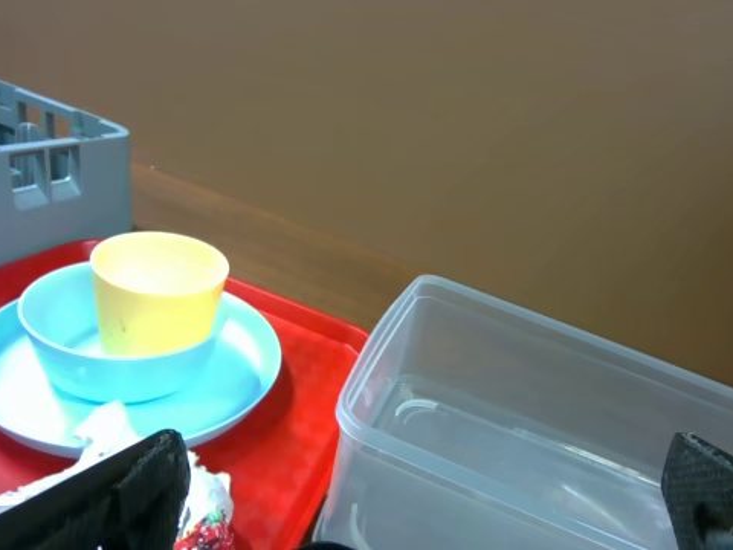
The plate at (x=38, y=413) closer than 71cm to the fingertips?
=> yes
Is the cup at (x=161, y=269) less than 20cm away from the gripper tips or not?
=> no
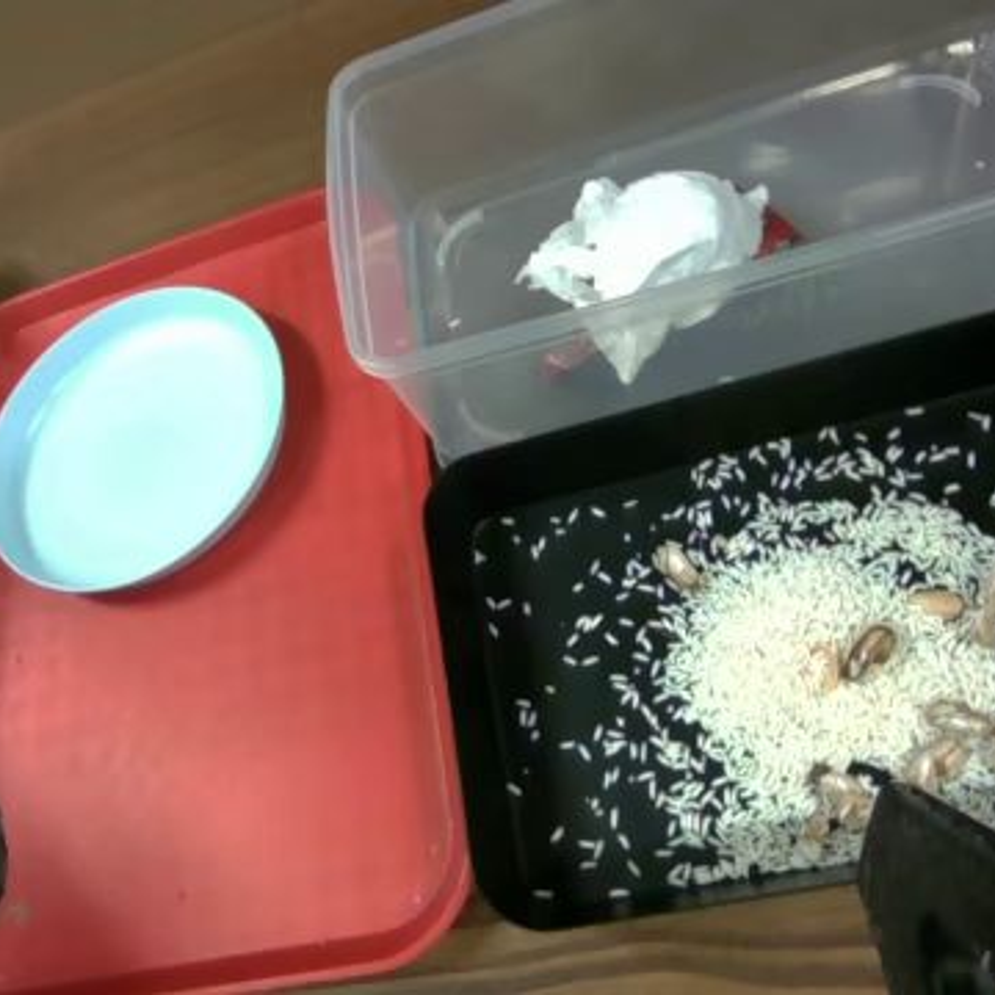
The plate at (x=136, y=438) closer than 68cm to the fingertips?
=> yes
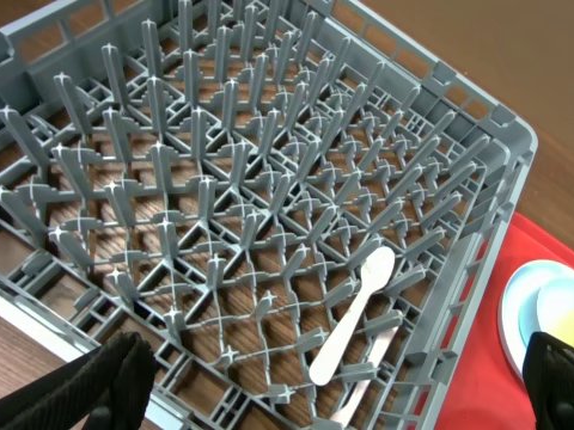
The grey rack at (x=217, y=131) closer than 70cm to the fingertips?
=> yes
